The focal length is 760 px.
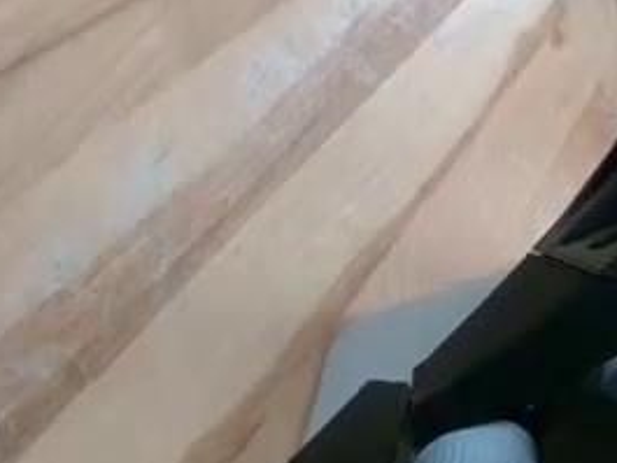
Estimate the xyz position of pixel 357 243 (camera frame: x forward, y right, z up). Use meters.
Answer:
(0.272, 0.018, -0.004)

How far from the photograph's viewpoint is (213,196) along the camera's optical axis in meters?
0.233

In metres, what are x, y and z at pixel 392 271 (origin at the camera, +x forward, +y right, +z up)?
(0.282, 0.032, -0.015)

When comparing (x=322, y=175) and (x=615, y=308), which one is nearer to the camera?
(x=615, y=308)

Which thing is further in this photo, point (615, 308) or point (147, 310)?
point (147, 310)

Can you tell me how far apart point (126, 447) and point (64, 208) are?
6.3 centimetres

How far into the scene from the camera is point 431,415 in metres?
0.101

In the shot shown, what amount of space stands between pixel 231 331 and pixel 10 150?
0.077 meters

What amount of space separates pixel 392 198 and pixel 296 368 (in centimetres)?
8.2

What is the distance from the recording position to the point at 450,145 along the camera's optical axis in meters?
0.321

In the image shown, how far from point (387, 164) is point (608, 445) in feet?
0.718

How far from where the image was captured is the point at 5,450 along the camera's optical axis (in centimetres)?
18.0

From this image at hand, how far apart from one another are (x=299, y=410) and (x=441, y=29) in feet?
0.598

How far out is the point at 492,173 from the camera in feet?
1.112

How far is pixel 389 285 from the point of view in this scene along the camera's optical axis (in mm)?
279

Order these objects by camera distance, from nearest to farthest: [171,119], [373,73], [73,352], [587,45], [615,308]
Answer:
[615,308]
[73,352]
[171,119]
[373,73]
[587,45]

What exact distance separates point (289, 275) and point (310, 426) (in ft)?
0.158

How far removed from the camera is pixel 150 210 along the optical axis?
21.8 cm

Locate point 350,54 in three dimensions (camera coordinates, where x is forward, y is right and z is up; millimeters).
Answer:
(287, 17, 66)

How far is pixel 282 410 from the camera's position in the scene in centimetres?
23.5

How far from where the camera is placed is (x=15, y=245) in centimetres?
19.1

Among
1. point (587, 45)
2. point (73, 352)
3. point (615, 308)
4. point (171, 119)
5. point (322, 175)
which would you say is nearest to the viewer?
point (615, 308)

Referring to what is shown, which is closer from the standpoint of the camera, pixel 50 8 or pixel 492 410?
pixel 492 410
